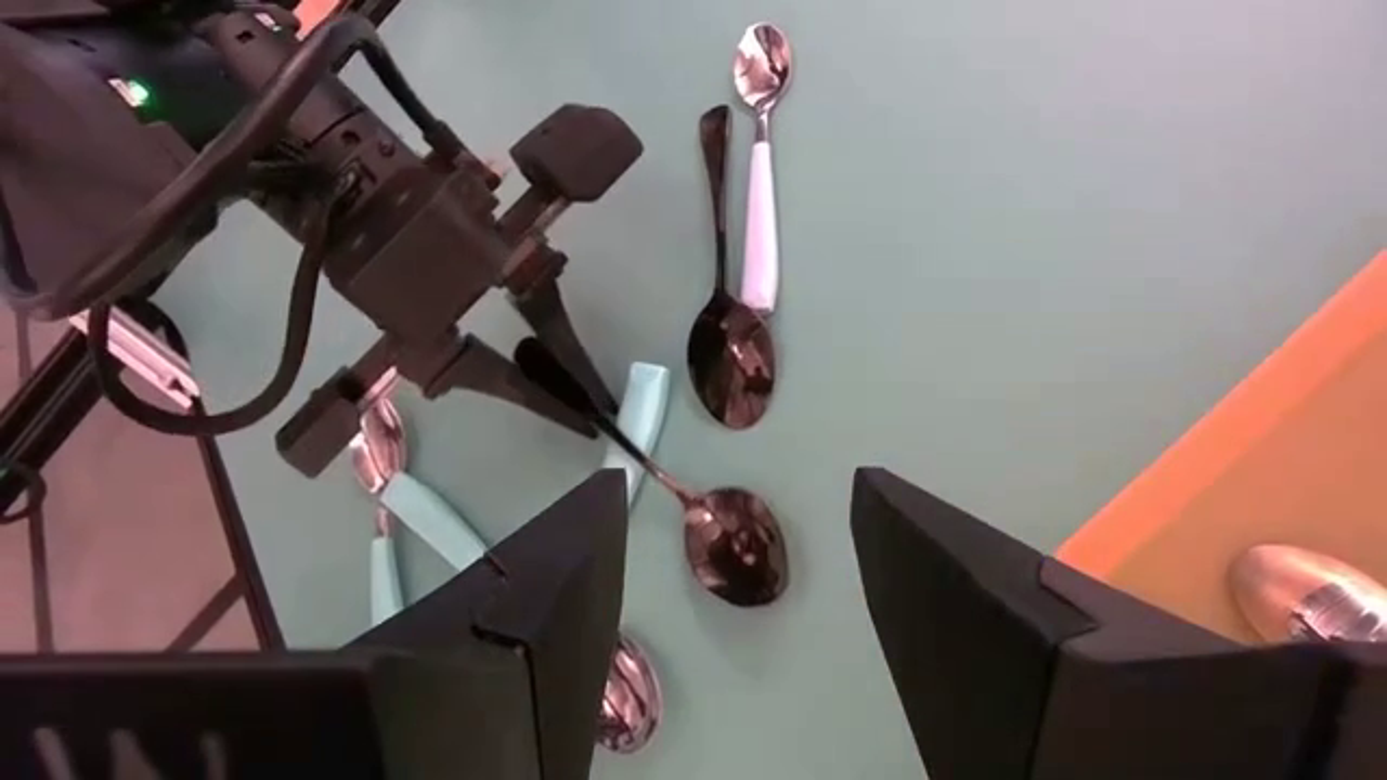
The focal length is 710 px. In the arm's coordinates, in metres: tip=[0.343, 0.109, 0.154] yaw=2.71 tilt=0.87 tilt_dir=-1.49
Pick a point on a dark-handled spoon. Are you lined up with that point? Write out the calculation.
Dark-handled spoon: pixel (733, 542)
Spot straight below the gripper: (958, 592)
Gap right in the picture ≈ -0.079 m
Gap up in the picture ≈ 0.022 m
Picture right, in the arm's axes = (cos(yaw), sin(yaw)) = (cos(2.71), sin(2.71)) = (-0.908, 0.418)
Picture up, in the arm's axes = (-sin(yaw), cos(yaw)) = (-0.418, -0.908)
Move = gap right · picture right + gap up · picture up = -0.079 · (-0.908, 0.418) + 0.022 · (-0.418, -0.908) = (0.063, -0.053) m
Target = tip + move = (0.343, 0.109) + (0.063, -0.053) = (0.406, 0.056) m
Length of the move = √(0.063² + (-0.053)²) = 0.082 m
Lined up (within 0.02 m)? 0.082 ≥ 0.02, so no
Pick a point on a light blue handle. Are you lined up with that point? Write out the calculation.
Light blue handle: pixel (412, 499)
Spot straight below the gripper: (958, 592)
Gap right in the picture ≈ -0.252 m
Gap up in the picture ≈ 0.054 m
Picture right, in the arm's axes = (cos(yaw), sin(yaw)) = (cos(2.71), sin(2.71)) = (-0.908, 0.418)
Picture up, in the arm's axes = (-sin(yaw), cos(yaw)) = (-0.418, -0.908)
Move = gap right · picture right + gap up · picture up = -0.252 · (-0.908, 0.418) + 0.054 · (-0.418, -0.908) = (0.206, -0.154) m
Target = tip + move = (0.343, 0.109) + (0.206, -0.154) = (0.549, -0.045) m
Length of the move = √(0.206² + (-0.154)²) = 0.257 m
Lined up (within 0.02 m)? 0.257 ≥ 0.02, so no
